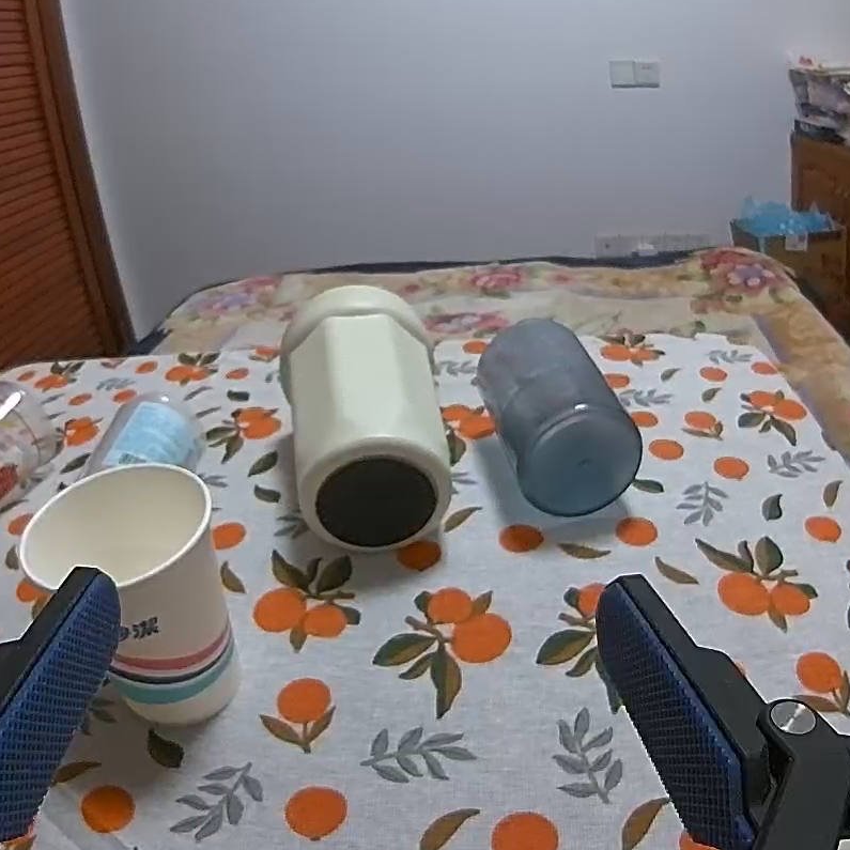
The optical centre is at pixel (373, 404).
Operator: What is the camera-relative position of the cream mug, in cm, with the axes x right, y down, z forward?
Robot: [0.3, 1.3, 27.8]
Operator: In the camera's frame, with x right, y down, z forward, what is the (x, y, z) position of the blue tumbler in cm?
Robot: [8.9, 1.3, 28.4]
